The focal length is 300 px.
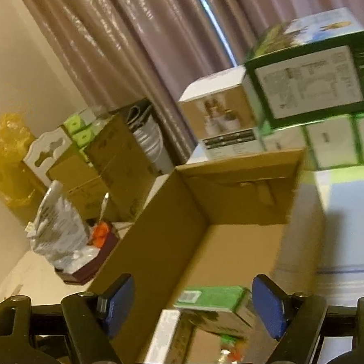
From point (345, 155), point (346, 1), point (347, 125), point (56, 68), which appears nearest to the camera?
point (347, 125)

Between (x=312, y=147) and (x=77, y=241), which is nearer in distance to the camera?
(x=312, y=147)

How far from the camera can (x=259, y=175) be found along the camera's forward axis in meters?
0.411

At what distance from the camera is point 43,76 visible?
1.824m

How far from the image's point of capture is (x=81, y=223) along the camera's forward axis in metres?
1.208

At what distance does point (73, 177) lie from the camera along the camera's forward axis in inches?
49.08

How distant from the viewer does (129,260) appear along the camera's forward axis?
390mm

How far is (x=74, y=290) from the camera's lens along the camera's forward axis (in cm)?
106.5

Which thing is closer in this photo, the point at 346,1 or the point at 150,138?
the point at 346,1

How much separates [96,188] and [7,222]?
0.722 m

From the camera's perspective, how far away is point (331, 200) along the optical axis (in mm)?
438

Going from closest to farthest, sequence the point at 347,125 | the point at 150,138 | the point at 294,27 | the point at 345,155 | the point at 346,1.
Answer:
the point at 347,125 < the point at 345,155 < the point at 294,27 < the point at 346,1 < the point at 150,138

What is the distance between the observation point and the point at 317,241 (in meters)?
0.357

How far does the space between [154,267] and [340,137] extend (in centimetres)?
36.0

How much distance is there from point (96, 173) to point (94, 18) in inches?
39.01

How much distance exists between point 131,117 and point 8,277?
1122mm

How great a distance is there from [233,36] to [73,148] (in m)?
0.962

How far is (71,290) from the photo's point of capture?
107.7cm

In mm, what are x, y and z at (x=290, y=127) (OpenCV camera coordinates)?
(179, -92, 481)

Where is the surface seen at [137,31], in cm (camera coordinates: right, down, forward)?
(-24.3, -81.8, 151.2)

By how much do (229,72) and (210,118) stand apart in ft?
0.335

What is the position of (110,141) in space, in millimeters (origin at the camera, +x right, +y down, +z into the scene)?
(-320, -183, 1350)

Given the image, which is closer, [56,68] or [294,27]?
[294,27]
